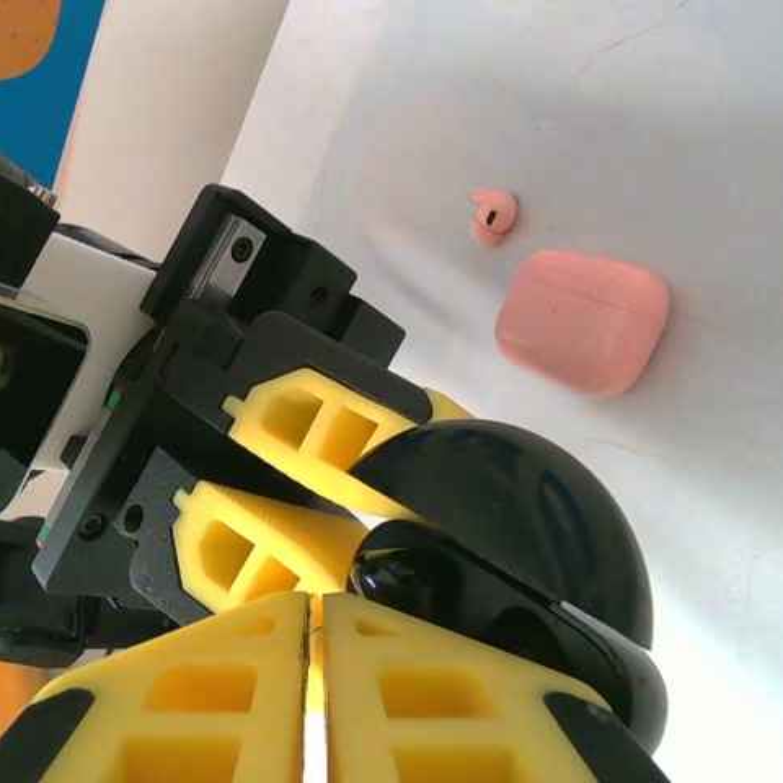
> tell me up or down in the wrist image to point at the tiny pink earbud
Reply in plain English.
To face the tiny pink earbud head-on, the arm should shift in its camera frame up.
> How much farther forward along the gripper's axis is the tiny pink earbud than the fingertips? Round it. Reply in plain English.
The along-axis distance from the fingertips to the tiny pink earbud works out to 20 cm.
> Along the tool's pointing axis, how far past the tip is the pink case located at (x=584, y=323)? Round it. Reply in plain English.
The pink case lies ahead of the gripper tips, along the gripper axis, by 13 cm.
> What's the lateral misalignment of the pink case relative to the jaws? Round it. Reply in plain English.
The arm's lateral step to align the jaws with the pink case is 9 cm right.
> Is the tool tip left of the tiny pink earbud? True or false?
True.
